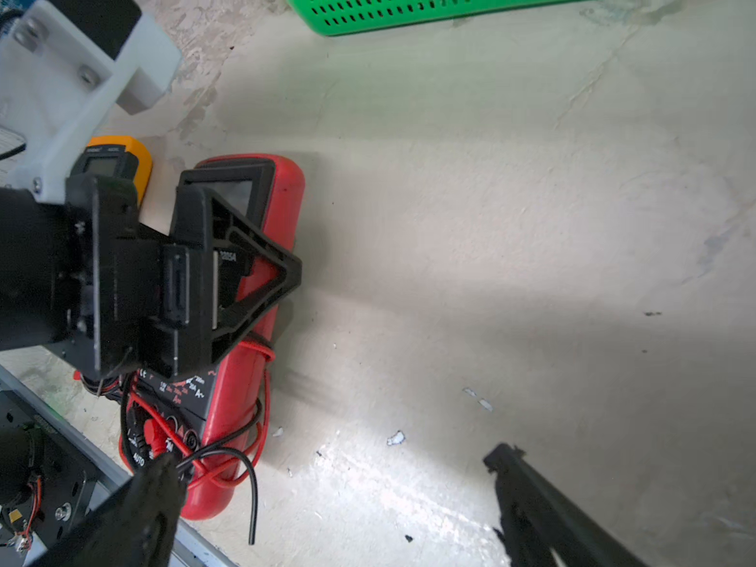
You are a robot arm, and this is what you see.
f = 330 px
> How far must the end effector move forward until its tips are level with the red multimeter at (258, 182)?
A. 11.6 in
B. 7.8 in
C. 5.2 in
C. 5.2 in
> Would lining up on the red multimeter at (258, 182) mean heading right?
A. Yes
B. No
B. No
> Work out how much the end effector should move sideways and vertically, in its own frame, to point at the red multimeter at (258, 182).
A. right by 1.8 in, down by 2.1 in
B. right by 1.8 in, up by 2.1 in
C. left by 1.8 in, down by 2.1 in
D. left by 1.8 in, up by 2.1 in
D. left by 1.8 in, up by 2.1 in
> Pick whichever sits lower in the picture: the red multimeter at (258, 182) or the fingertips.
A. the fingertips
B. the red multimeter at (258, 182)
A. the fingertips
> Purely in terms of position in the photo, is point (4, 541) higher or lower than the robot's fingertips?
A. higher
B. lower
B. lower
